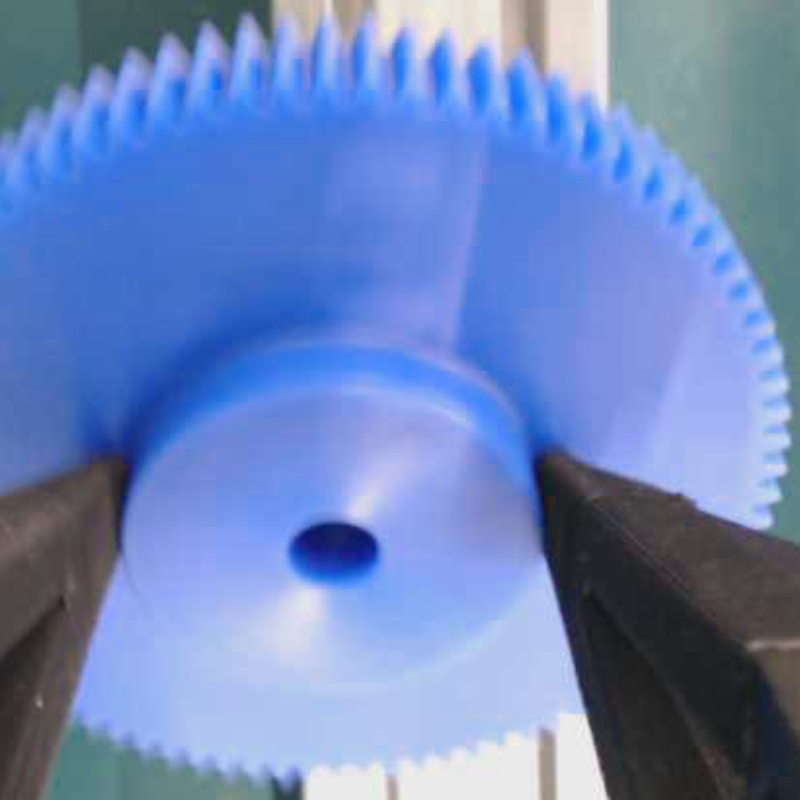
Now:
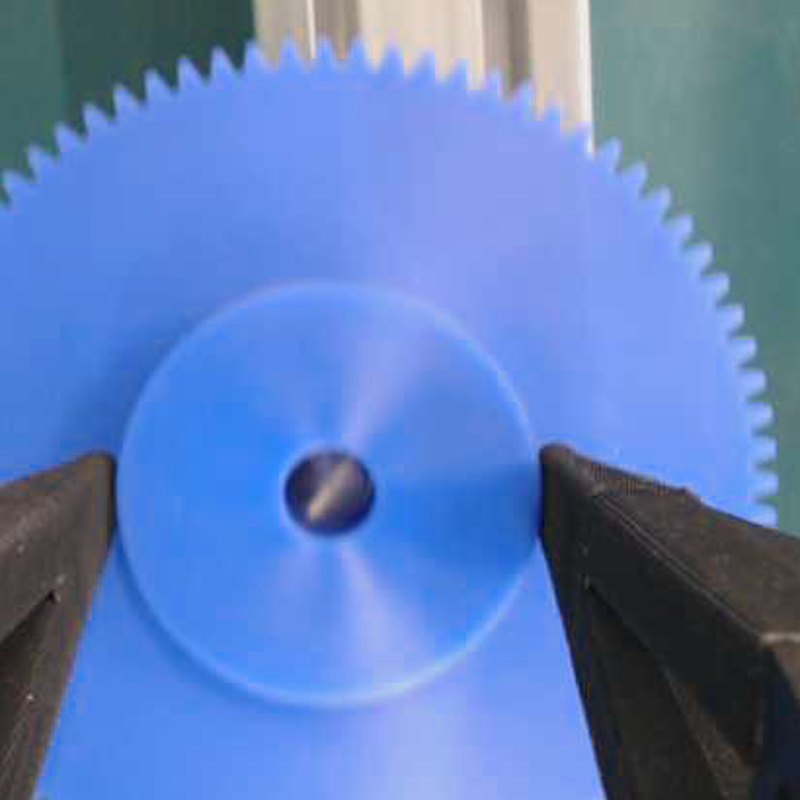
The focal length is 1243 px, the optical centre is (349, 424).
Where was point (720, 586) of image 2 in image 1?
on the gripper
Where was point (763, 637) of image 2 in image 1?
on the gripper
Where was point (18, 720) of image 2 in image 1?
on the gripper
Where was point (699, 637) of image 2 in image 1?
on the gripper
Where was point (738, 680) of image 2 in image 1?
on the gripper
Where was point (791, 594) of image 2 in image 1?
on the gripper
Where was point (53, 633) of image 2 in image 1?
on the gripper
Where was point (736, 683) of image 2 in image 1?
on the gripper
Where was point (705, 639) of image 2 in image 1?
on the gripper
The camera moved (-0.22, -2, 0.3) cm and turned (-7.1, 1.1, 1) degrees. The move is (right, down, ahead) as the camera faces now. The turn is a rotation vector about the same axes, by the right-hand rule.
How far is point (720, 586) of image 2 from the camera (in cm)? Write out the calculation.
In image 1: it moves with the camera, so can't triangulate
Depth ≈ 10.4 cm
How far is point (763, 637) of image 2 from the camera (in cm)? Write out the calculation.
In image 1: it moves with the camera, so can't triangulate
Depth ≈ 9.3 cm
